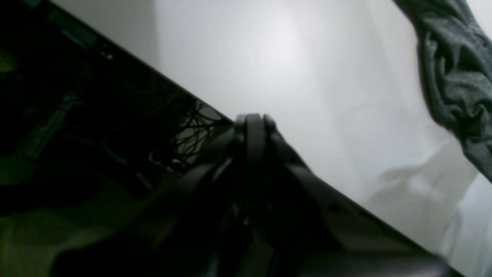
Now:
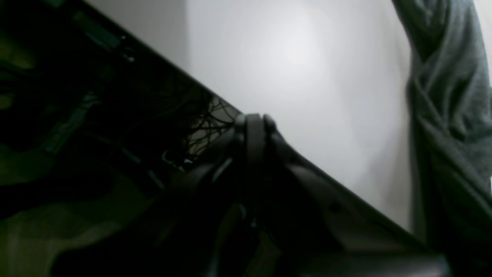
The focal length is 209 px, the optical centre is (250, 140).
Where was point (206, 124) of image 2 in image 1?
[193, 122]
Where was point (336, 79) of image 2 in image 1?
[318, 75]
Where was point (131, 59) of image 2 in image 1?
[110, 56]
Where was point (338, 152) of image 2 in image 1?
[322, 151]
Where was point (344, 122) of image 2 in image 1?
[327, 120]
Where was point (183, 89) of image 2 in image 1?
[169, 86]
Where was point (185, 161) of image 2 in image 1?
[173, 160]
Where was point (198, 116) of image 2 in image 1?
[185, 115]
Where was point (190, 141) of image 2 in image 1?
[178, 140]
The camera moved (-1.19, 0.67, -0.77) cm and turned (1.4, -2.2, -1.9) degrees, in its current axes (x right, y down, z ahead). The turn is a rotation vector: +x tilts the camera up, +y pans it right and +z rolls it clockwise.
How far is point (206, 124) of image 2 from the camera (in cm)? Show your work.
Match in image 1: (193, 122)
Lens distortion: small
Without the rotation = (193, 122) rotated by (-1.4, 2.2, 1.9) degrees = (202, 126)
Shift in x = 202 - 206 = -4 px, too small to triangulate
Depth ≈ 89.1 cm
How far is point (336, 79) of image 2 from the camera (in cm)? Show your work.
Match in image 1: (318, 75)
Lens distortion: small
Without the rotation = (318, 75) rotated by (-1.4, 2.2, 1.9) degrees = (329, 82)
Shift in x = 329 - 336 = -7 px, too small to triangulate
Depth ≈ 23.9 cm
